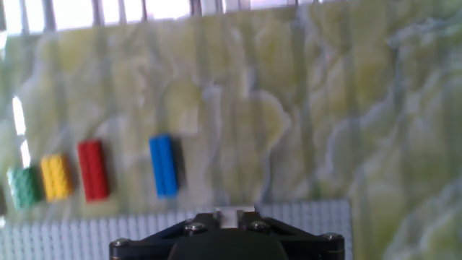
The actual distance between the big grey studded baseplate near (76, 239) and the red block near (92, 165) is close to 7 cm.
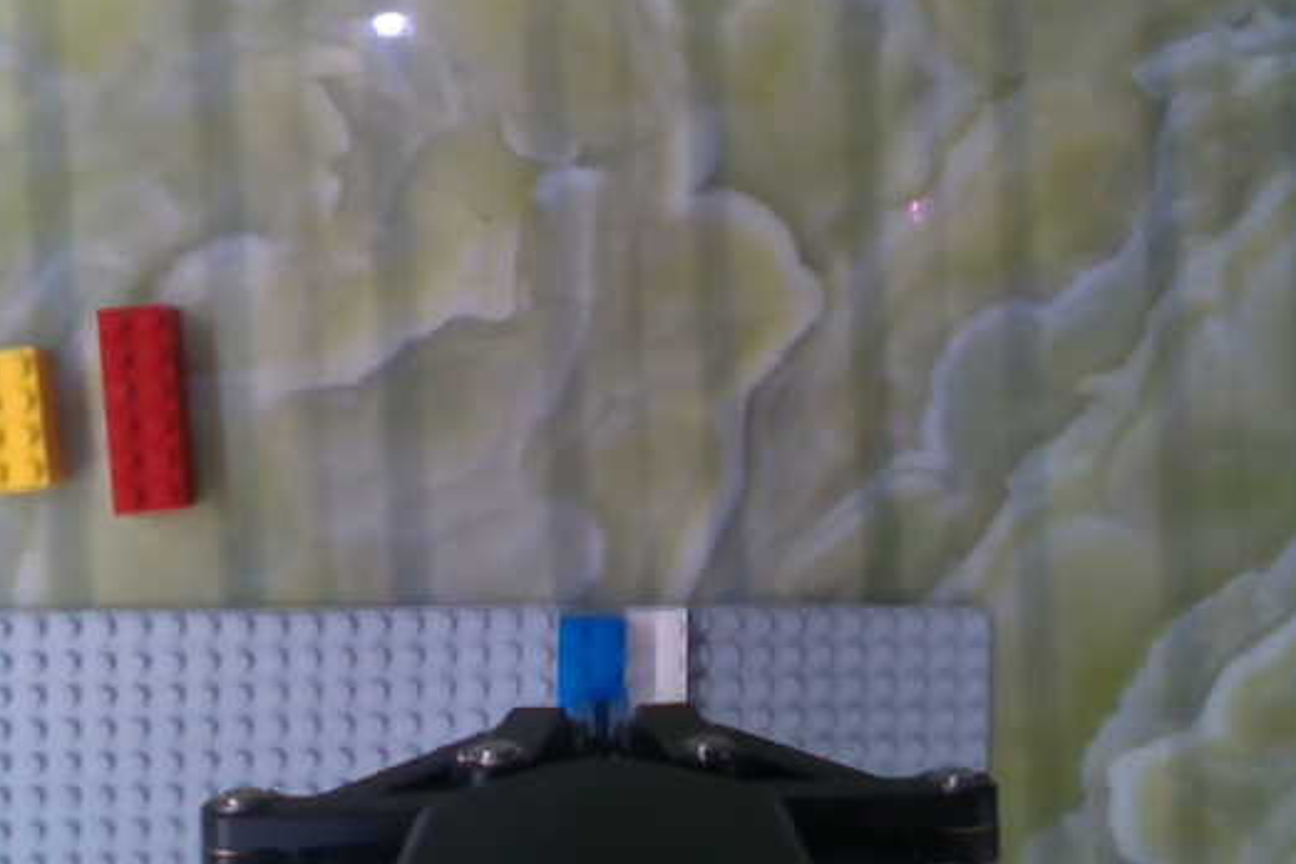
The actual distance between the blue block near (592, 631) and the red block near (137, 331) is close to 13 cm.
